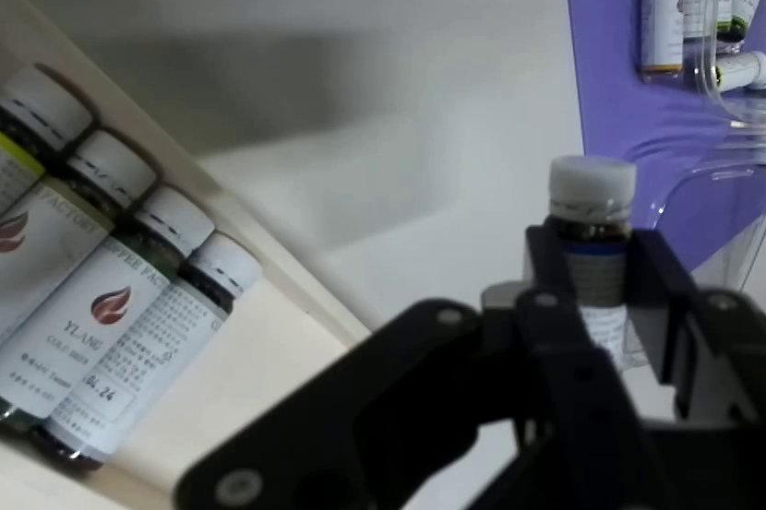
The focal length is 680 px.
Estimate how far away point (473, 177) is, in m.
0.332
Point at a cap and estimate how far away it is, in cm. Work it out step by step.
Position in the image: (34, 99)
Edge pixels: (30, 127), (62, 85)
Apparent size = sqrt((62 - 30)^2 + (127 - 85)^2) = 53 px
Actual size: about 1.4 cm
Distance = focal length * actual size / apparent size = 680 * 1.4 / 53 = 18.0 cm
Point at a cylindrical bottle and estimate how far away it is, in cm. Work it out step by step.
Position in the image: (88, 313)
Edge pixels: (59, 287), (117, 342)
Apparent size = sqrt((117 - 59)^2 + (342 - 287)^2) = 80 px
Actual size: about 2.2 cm
Distance = focal length * actual size / apparent size = 680 * 2.2 / 80 = 18.7 cm
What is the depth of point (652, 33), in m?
0.397
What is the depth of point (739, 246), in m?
0.544
